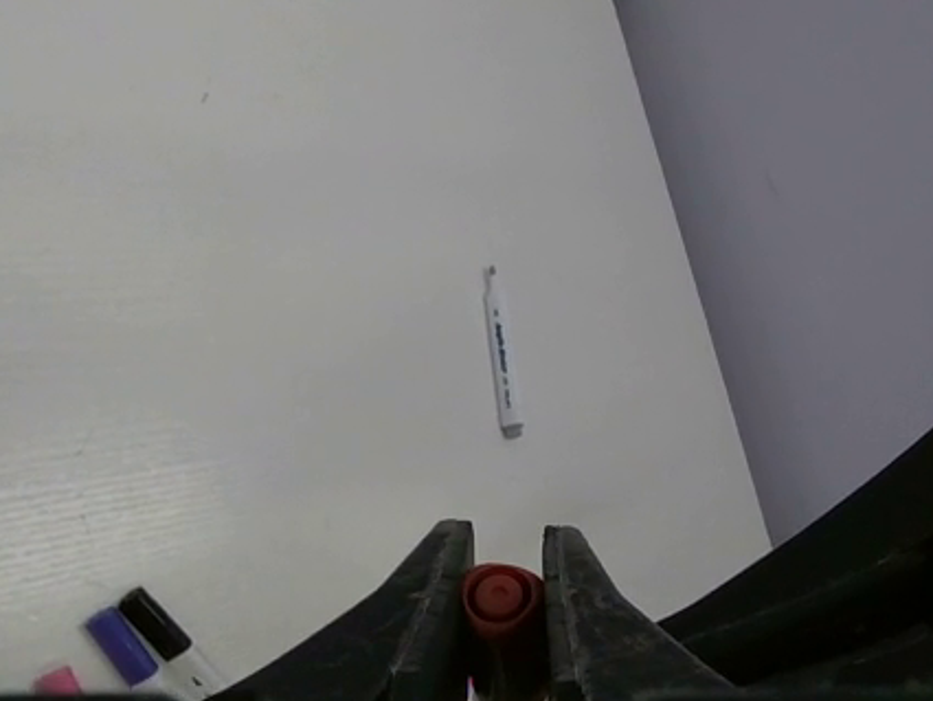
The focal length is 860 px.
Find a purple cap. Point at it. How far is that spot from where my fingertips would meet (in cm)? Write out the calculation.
Where the fingertips would meet: pixel (508, 539), depth ≈ 14.9 cm
Purple cap: pixel (108, 629), depth ≈ 32.1 cm
Ahead = object depth − fingertip depth = 32.1 − 14.9 = 17.2 cm
Right of the fingertips ≈ -15.7 cm
Down from the fingertips ≈ 5.3 cm
Distance = √(ahead² + right² + down²) = √(17.2² + (-15.7)² + 5.3²) = 23.9 cm
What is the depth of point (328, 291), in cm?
44.7
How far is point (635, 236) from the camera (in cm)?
70.4
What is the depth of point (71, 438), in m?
0.33
